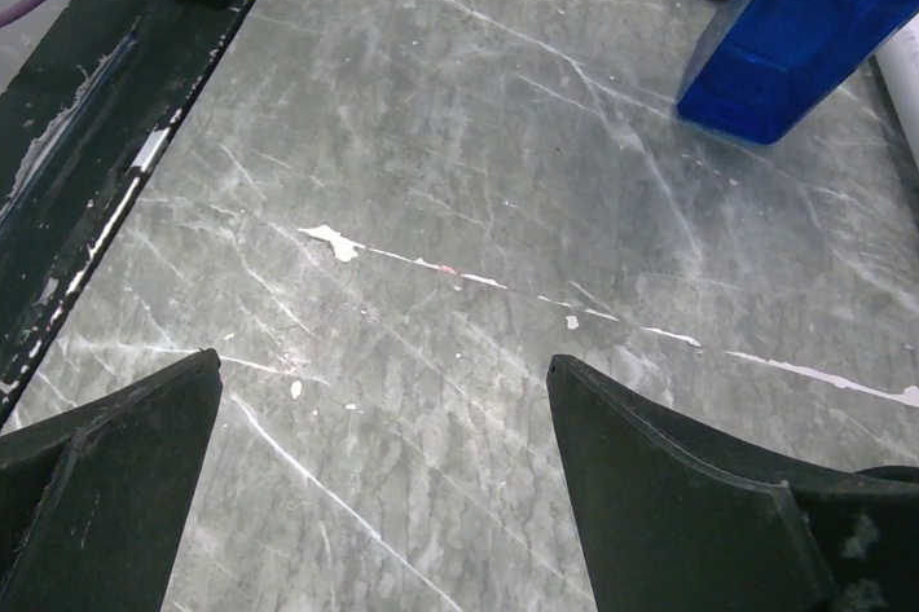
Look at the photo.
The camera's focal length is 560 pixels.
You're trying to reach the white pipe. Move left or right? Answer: Should be right.
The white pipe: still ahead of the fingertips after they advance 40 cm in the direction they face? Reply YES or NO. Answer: NO.
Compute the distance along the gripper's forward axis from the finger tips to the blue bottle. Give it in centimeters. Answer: Approximately 17.9 cm.
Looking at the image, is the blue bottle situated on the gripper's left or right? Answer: I'd say right.
